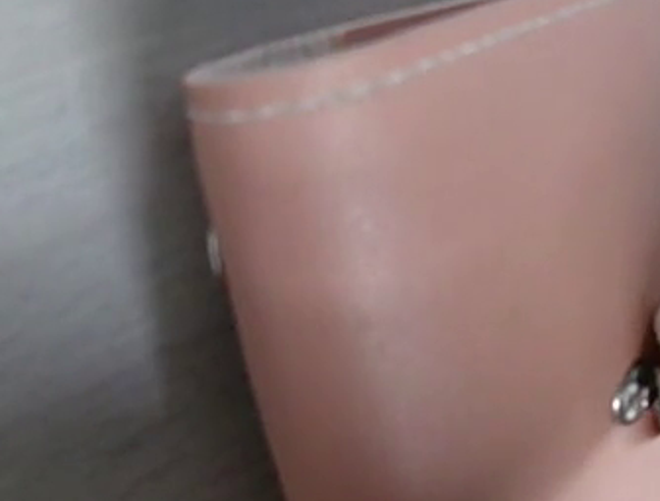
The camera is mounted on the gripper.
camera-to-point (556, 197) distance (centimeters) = 7.9
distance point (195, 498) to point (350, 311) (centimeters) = 3.0
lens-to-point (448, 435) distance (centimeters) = 7.4
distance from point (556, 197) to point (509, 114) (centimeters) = 1.1
